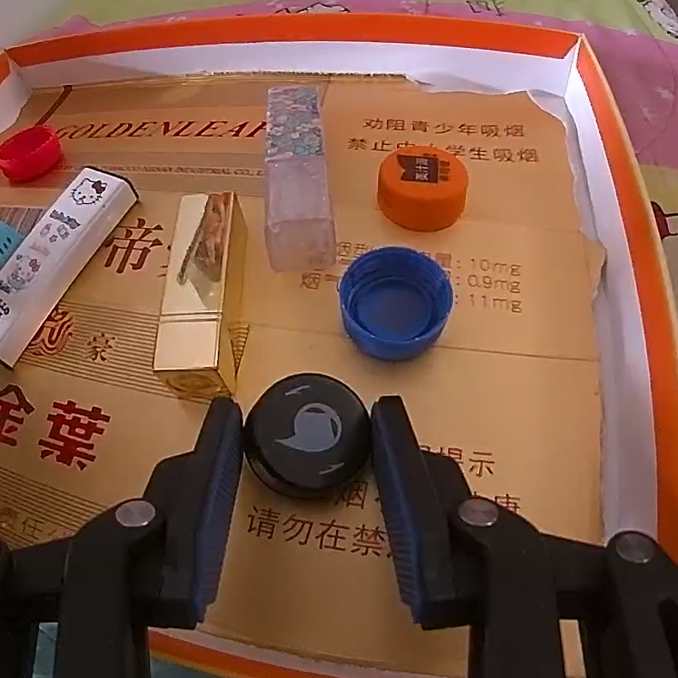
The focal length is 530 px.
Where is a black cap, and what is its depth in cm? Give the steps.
Location: (307, 434)
Edges: (262, 481), (352, 391)
Size in pixels = √((352 − 262)² + (481 − 391)²) = 127 px
Physical size ≈ 3.0 cm
Distance = focal length × physical size / size in pixels = 530 × 3.0 / 127 = 12.5 cm
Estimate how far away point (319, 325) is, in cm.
15.1
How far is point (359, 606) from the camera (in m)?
0.106
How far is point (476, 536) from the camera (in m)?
0.071
